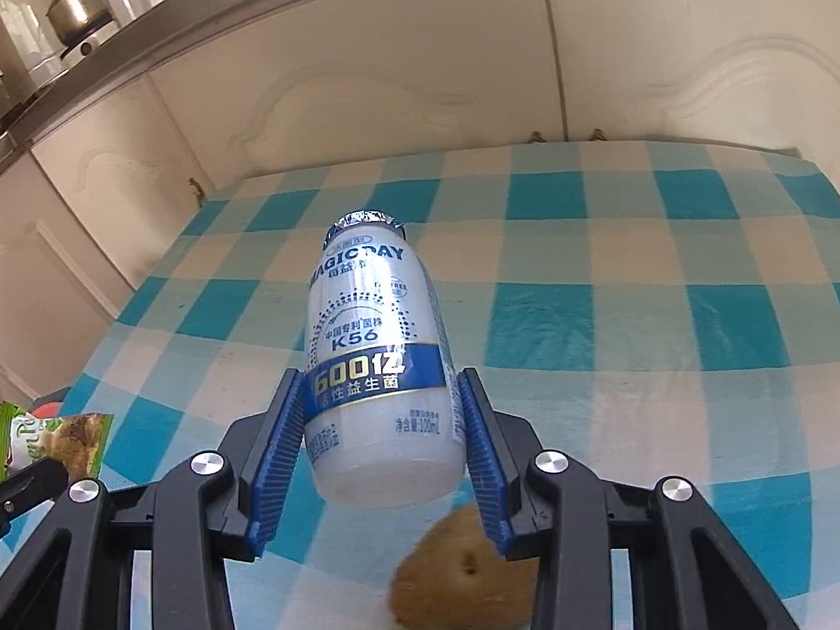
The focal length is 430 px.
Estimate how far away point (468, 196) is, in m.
0.306
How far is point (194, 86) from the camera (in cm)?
38.7
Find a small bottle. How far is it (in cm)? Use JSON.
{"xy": [385, 429], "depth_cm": 9.1}
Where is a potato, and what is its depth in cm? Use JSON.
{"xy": [451, 591], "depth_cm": 11.4}
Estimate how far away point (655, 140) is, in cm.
29.5
